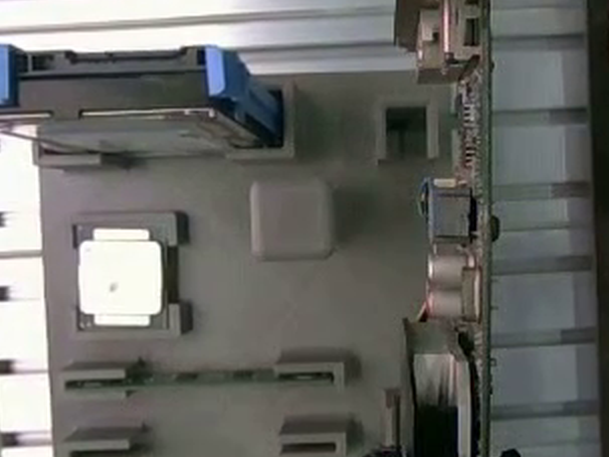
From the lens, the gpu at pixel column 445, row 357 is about 137mm away.
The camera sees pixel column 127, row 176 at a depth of 431mm.
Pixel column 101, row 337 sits 422mm from the camera.
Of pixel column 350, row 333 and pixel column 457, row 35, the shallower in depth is pixel column 457, row 35.
